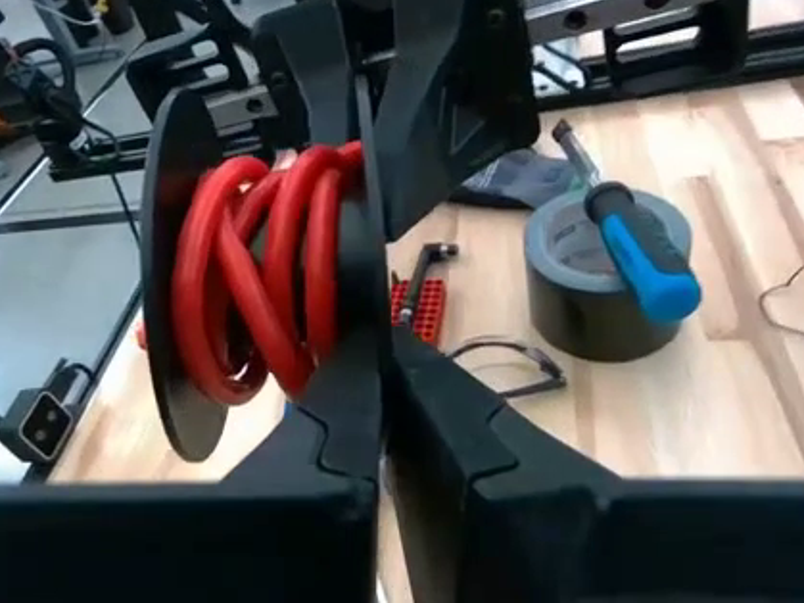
<question>If a gripper meant to grasp the leftmost of the dark round disc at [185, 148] or the grey tape roll in the image slipped onto the other one, which did it end up grasping? Return JSON.</question>
<answer>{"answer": "the grey tape roll"}</answer>
<question>If each object's y is its pixel distance from the top edge of the image, which is nearer zero, the dark round disc or the red coil? Return JSON.</question>
<answer>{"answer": "the dark round disc"}</answer>
<question>Suppose a toss meant for the red coil hit the grey tape roll instead. Did it go wide to the right or left of the target, as seen by the camera? Return JSON.</question>
<answer>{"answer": "right"}</answer>
<question>If depth is the z coordinate along the optical axis, pointing away from the lens, is the depth of the dark round disc higher than that of the grey tape roll? Return JSON.</question>
<answer>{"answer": "no"}</answer>
<question>After rotating the image 180 degrees, would the dark round disc be shown lower than the red coil? Return JSON.</question>
<answer>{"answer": "yes"}</answer>
